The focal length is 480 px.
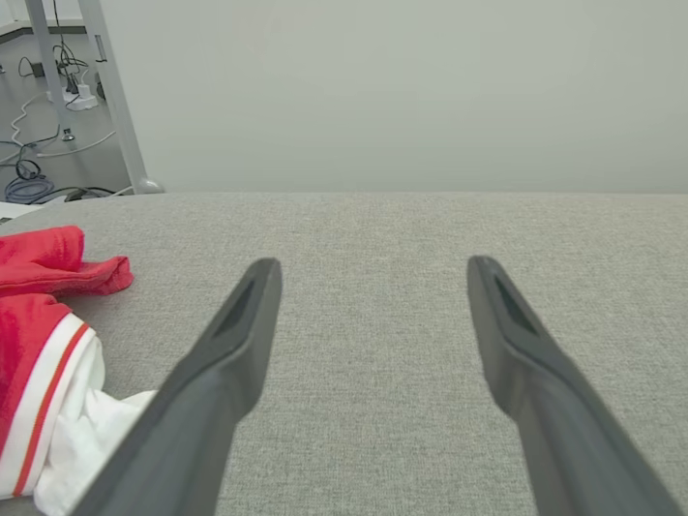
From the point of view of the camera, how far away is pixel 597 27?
0.548 m

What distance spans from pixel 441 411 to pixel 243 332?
19.1 centimetres

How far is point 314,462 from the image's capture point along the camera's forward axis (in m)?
0.229

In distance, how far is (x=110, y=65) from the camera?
62.5 centimetres

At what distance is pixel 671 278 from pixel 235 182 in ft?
1.879

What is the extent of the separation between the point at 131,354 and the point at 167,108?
474 millimetres

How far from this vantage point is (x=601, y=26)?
1.797 ft

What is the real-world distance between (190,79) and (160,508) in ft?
2.152

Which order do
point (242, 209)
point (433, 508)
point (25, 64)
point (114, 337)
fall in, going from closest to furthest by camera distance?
point (433, 508)
point (114, 337)
point (242, 209)
point (25, 64)

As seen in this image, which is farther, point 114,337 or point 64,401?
point 114,337

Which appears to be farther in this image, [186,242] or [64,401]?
[186,242]

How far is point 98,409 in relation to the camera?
8.82 inches

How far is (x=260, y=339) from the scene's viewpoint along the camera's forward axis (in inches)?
3.43

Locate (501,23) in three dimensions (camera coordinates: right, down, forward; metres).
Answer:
(0.191, -0.284, 0.554)

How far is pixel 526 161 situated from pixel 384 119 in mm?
212

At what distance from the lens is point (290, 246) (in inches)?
14.62

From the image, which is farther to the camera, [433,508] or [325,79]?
[325,79]

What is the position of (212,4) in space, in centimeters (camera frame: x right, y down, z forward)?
(-16.1, -31.1, 56.7)

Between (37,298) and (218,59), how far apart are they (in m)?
0.463

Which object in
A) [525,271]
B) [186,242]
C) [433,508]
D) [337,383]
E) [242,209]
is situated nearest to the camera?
[433,508]

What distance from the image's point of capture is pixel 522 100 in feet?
1.997

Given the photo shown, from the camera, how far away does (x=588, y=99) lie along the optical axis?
0.602m

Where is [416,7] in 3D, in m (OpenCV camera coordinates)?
(0.087, -0.300, 0.551)
